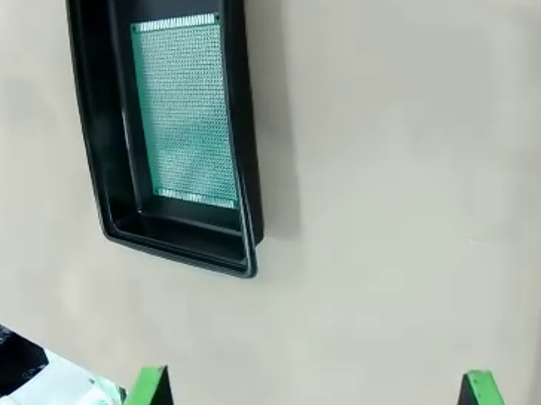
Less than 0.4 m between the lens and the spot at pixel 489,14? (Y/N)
Y
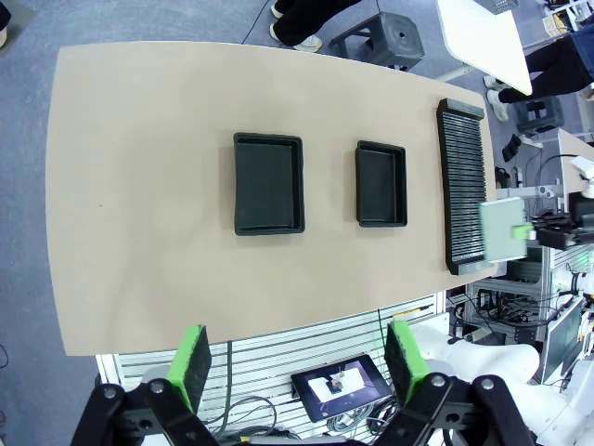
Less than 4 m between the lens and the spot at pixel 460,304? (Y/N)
Y
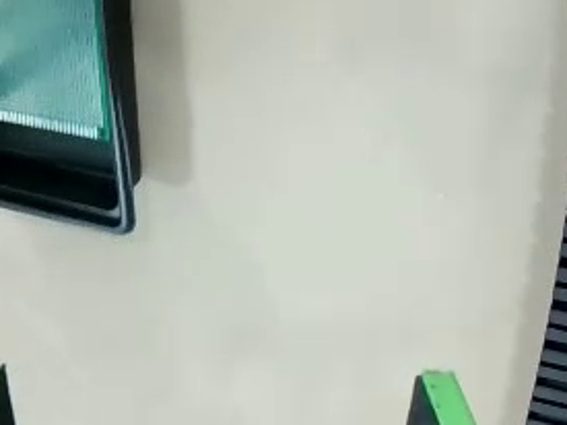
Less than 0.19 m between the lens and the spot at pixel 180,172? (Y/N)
N
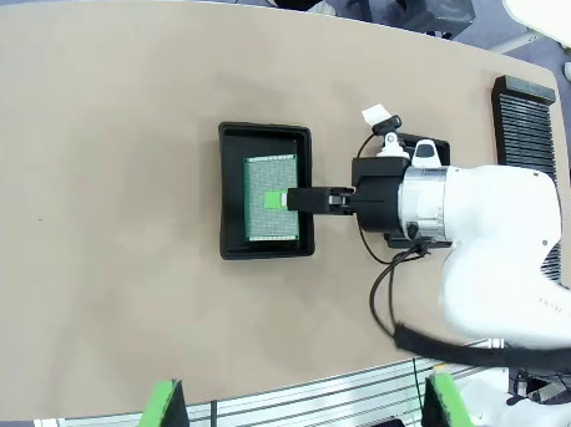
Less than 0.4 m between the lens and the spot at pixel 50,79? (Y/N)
N
